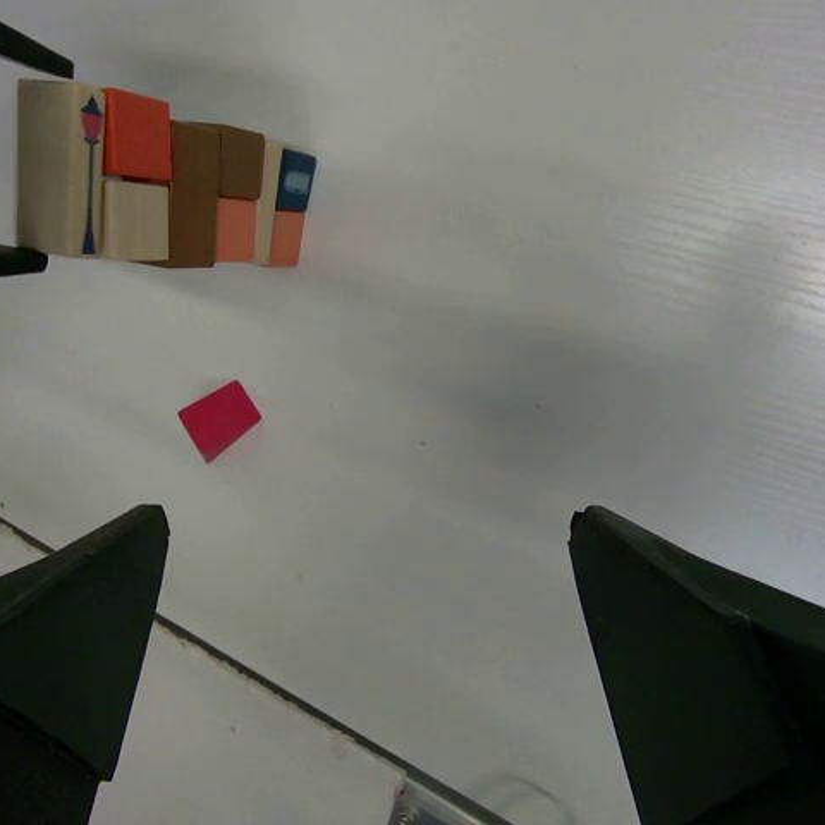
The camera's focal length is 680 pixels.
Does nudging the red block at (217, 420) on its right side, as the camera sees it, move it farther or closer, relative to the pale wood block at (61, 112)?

closer

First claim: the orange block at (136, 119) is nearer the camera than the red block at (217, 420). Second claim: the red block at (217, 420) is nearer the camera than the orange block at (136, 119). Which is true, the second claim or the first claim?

the first claim

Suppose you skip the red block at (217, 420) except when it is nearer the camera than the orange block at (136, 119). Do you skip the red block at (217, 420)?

yes

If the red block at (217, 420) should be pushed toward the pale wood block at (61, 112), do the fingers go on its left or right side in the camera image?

right

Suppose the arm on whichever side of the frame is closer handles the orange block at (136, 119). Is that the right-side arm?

no

